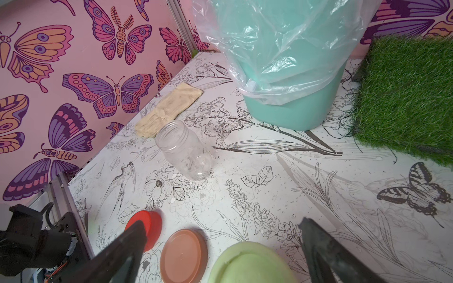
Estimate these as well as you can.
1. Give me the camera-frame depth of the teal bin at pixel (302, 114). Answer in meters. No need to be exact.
0.30 meters
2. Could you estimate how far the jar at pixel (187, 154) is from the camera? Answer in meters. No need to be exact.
0.30 meters
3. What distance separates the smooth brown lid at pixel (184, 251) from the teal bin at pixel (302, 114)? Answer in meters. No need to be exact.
0.31 meters
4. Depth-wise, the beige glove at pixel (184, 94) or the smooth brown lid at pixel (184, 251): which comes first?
the smooth brown lid
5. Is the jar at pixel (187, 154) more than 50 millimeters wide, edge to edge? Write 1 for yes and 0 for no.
1
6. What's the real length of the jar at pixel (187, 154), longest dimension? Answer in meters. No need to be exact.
0.13 meters
